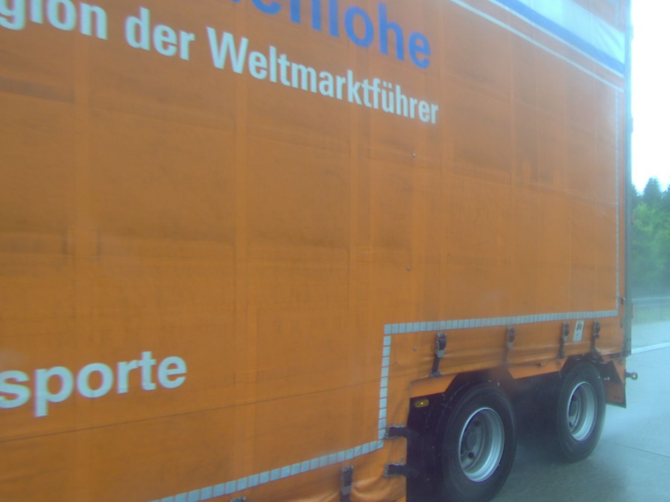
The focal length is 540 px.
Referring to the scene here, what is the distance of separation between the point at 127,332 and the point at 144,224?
408 millimetres

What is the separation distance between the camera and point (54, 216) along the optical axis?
2042 millimetres

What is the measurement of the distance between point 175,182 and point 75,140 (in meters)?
0.38

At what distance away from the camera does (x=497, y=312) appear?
333 centimetres

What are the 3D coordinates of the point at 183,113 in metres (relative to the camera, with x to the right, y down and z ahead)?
(-0.61, -0.54, 2.29)

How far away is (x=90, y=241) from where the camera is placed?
2097mm

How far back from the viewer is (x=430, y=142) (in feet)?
9.95

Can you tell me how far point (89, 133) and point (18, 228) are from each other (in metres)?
0.41

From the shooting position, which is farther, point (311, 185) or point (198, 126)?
point (311, 185)

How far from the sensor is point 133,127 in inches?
86.4

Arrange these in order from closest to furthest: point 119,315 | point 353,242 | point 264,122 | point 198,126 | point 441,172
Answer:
1. point 119,315
2. point 198,126
3. point 264,122
4. point 353,242
5. point 441,172

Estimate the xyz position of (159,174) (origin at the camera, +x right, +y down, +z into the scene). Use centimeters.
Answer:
(-69, -29, 224)

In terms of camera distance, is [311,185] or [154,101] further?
[311,185]

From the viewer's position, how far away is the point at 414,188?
299cm

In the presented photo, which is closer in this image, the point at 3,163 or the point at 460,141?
the point at 3,163

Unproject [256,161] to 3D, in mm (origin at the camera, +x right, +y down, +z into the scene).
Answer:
(-342, -384, 2470)

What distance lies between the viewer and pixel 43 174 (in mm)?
2027

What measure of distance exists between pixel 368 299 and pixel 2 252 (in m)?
1.57

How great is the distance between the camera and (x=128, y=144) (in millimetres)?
2186

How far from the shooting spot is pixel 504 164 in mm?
3421

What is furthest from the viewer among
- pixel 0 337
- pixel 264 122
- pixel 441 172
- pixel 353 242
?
pixel 441 172

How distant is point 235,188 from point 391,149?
89cm

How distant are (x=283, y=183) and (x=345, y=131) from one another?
0.45 m
